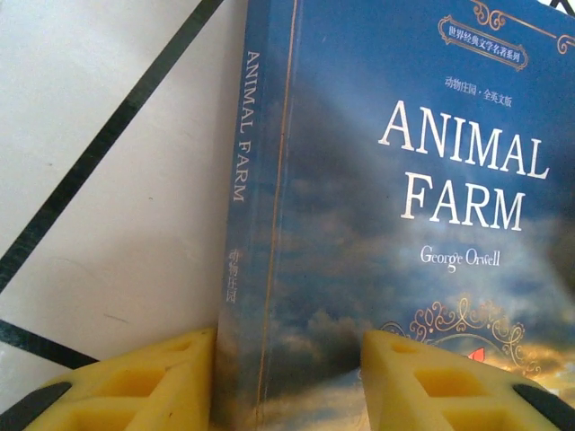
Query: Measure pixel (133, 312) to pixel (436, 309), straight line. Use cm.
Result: ~8.4 centimetres
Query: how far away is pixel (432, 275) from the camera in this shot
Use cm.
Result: Roughly 10.5 centimetres from the viewpoint.
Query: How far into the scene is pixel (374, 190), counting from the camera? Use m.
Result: Around 0.094 metres.
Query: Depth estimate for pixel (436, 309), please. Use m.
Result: Close to 0.106 metres.
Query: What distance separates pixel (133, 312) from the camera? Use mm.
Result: Around 85 millimetres.
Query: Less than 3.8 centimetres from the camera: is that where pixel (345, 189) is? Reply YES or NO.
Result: NO
